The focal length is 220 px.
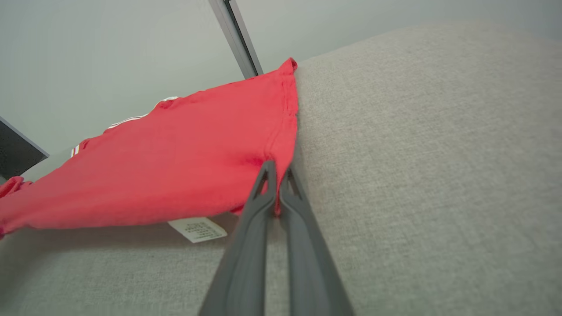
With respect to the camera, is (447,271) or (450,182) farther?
(450,182)

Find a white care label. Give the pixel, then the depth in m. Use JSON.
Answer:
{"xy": [198, 228], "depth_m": 0.157}

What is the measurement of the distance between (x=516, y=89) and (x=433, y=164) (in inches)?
4.49

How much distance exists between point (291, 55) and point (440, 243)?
2.070ft

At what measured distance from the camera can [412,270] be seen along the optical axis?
0.369 ft

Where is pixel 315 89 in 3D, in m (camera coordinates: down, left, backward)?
(-0.081, -0.044, -0.266)

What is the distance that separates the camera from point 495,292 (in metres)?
0.10

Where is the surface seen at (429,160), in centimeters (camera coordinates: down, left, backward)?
(0.4, -10.7, -15.1)

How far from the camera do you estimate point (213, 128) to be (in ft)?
0.84

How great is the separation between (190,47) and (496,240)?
0.73 m

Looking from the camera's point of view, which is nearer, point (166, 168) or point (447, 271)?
point (447, 271)

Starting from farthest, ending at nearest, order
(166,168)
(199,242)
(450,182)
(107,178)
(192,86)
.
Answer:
1. (192,86)
2. (107,178)
3. (166,168)
4. (199,242)
5. (450,182)

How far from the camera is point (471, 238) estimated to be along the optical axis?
0.11m

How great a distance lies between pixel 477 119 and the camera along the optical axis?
0.531 ft

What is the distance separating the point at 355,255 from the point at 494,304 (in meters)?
0.07

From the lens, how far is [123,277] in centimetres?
16.4

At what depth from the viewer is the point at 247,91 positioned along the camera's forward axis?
305mm

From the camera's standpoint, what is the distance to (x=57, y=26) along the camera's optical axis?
0.57 meters
